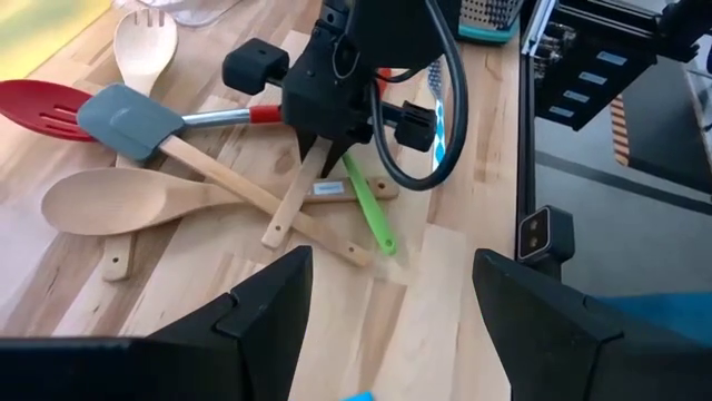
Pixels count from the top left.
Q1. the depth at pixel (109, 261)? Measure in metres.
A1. 0.297 metres.

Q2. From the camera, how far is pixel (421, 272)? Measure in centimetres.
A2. I'd say 34.0 centimetres.

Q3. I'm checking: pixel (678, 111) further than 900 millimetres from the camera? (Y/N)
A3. Y.

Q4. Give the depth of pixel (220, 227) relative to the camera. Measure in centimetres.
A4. Around 32.9 centimetres.

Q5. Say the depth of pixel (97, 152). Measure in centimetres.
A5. The camera is 34.5 centimetres from pixel (97, 152).

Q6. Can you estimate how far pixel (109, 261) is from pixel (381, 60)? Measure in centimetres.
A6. Roughly 27.0 centimetres in a straight line.

